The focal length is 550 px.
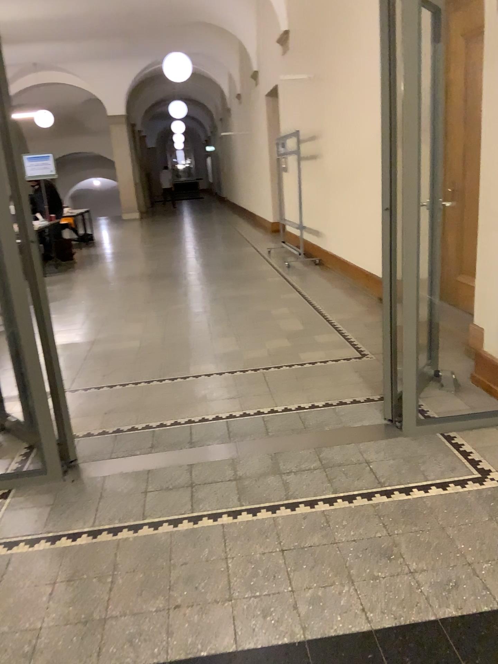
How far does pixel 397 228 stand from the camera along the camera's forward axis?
247 centimetres

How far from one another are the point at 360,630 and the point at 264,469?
97cm

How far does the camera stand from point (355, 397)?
3217 millimetres

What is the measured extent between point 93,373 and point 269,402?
56.3 inches

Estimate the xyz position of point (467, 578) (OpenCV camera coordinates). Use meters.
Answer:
(0.71, 0.82, 1.79)

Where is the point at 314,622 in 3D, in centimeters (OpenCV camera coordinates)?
(20, 90, 167)

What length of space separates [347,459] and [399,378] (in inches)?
18.2

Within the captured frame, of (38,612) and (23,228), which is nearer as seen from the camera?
(38,612)

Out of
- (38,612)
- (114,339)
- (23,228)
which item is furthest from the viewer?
(114,339)

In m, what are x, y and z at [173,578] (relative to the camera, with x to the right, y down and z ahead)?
(-0.25, 0.87, 1.89)

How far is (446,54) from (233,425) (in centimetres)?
335

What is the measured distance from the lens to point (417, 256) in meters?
2.50

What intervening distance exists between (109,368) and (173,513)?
6.52 feet

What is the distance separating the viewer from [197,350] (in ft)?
14.0

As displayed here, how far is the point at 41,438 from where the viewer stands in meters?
2.56

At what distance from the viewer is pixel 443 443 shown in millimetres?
2594

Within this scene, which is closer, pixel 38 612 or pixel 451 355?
pixel 38 612

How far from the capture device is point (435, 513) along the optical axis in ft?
6.95

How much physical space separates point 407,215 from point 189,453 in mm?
1525

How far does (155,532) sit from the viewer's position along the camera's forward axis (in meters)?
2.14

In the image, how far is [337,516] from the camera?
2.16 metres

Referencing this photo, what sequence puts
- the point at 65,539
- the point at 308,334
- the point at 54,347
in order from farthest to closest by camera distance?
the point at 308,334 → the point at 54,347 → the point at 65,539

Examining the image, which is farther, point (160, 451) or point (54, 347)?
point (160, 451)
